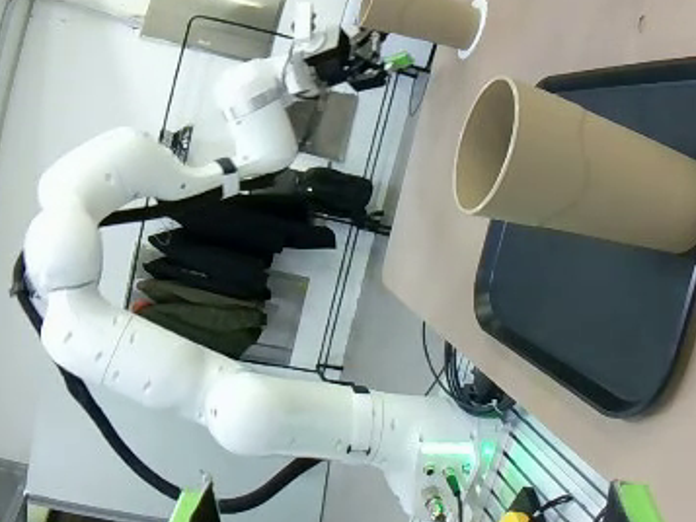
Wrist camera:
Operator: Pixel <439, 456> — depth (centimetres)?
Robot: Approx. 95.1 cm.
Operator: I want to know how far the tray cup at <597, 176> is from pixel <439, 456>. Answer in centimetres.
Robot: Approx. 64.7 cm.
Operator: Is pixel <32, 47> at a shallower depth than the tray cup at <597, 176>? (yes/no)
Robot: No.
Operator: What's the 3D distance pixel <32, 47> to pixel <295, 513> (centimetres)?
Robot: Approx. 350.0 cm.
